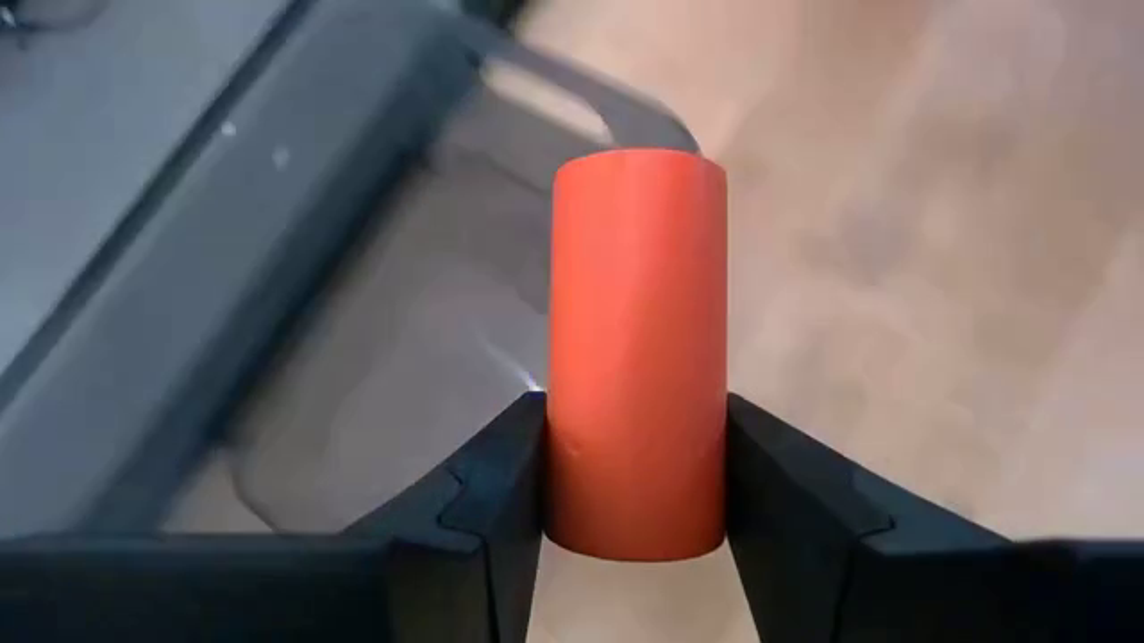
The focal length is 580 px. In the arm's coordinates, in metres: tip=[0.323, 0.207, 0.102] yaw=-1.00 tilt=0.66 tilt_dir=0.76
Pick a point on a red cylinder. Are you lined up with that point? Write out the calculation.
Red cylinder: pixel (635, 340)
Spot straight below the gripper: (630, 428)
Offset right in the picture ≈ 0.003 m
Offset up in the picture ≈ 0.010 m
Picture right, in the arm's axes = (cos(yaw), sin(yaw)) = (cos(-1.00), sin(-1.00)) = (0.540, -0.841)
Picture up, in the arm's axes = (-sin(yaw), cos(yaw)) = (0.841, 0.540)
Move = offset right × picture right + offset up × picture up = 0.003 × (0.540, -0.841) + 0.010 × (0.841, 0.540) = (0.010, 0.003) m
Target = tip + move = (0.323, 0.207) + (0.010, 0.003) = (0.333, 0.210) m
Distance to move = √(0.010² + 0.003²) = 0.010 m
Lined up (within 0.02 m)? 0.010 < 0.02, so yes
